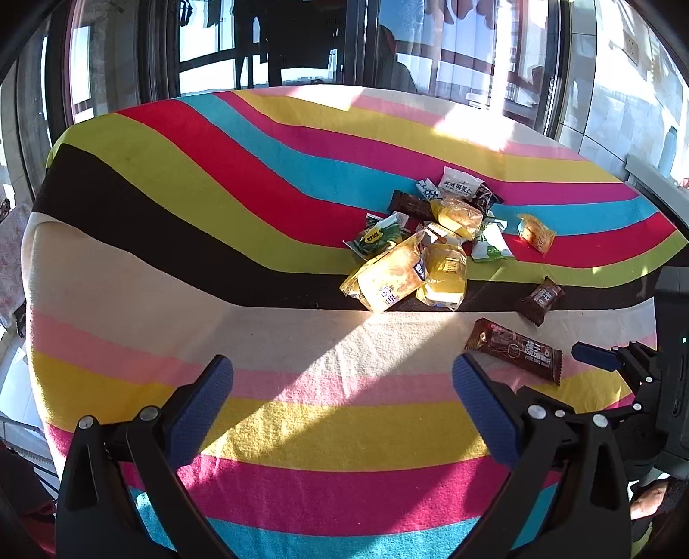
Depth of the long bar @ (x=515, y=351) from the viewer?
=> approximately 17.4 centimeters
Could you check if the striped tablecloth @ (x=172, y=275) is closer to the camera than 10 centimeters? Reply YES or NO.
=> NO
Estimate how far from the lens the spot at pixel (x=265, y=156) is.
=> approximately 26.1 centimeters
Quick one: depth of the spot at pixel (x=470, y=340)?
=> approximately 19.6 centimeters
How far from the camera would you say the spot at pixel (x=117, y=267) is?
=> approximately 12.4 centimeters
